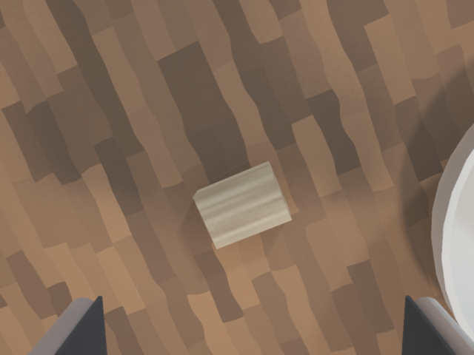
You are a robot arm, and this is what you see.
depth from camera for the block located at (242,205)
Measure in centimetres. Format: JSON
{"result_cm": 20.7}
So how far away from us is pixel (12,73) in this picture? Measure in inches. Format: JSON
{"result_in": 8.6}
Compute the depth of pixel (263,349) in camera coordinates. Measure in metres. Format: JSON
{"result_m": 0.239}
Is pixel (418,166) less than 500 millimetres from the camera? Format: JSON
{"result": true}
